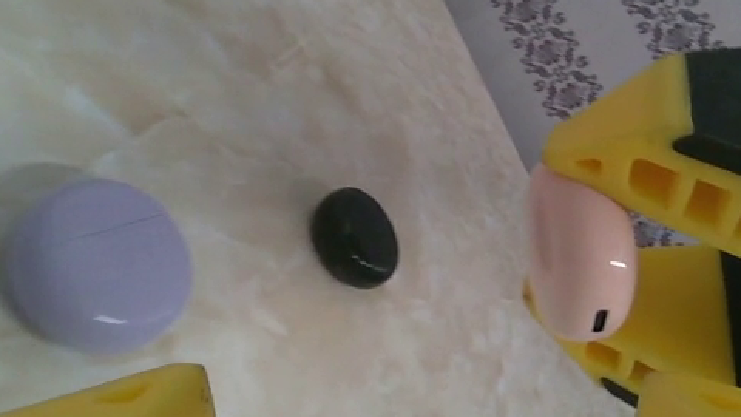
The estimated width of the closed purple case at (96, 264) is 46 millimetres.
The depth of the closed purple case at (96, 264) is 157 millimetres.
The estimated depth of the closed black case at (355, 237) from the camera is 273 millimetres.
